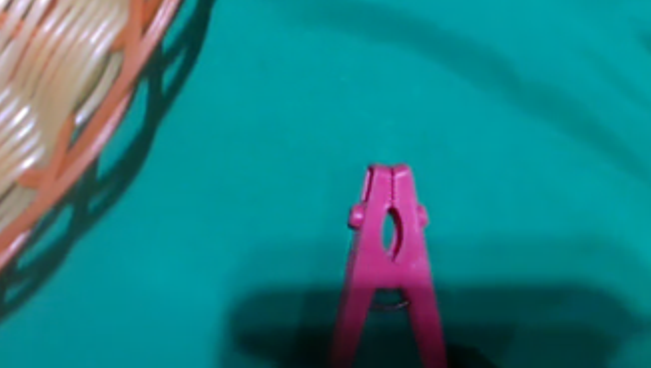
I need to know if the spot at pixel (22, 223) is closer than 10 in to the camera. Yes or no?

yes

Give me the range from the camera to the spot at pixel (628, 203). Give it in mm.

Its depth is about 215 mm.

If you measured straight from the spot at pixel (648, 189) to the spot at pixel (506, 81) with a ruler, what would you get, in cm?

Roughly 4.1 cm.

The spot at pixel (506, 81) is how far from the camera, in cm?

Looks like 21.1 cm.

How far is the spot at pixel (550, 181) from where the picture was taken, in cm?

Depth: 21.3 cm.

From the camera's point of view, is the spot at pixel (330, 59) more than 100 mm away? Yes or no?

yes

